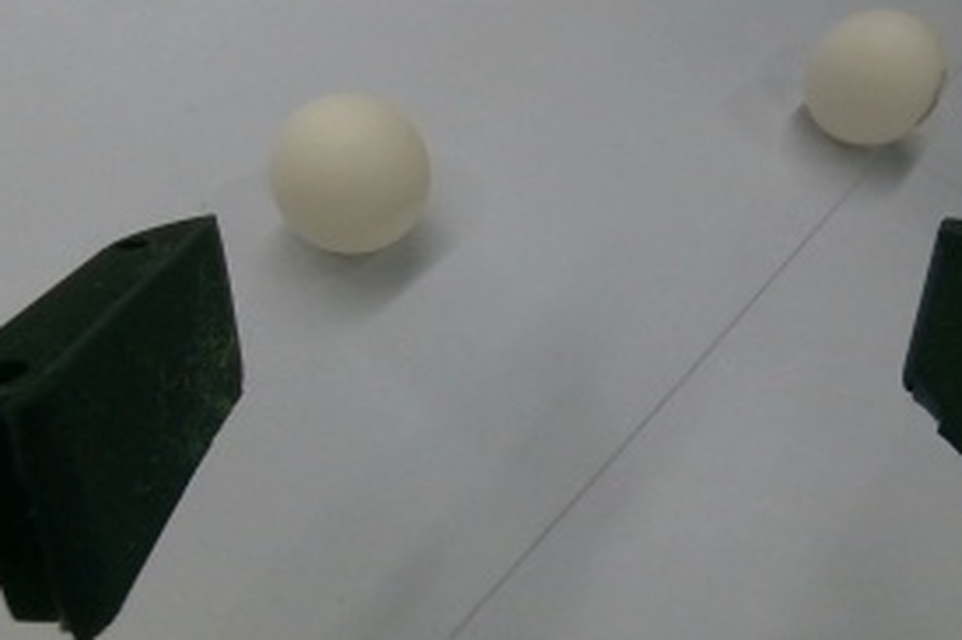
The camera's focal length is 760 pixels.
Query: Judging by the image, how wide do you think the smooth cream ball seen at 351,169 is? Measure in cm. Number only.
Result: 3.6
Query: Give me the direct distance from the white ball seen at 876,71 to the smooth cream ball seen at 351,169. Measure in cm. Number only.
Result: 15.2
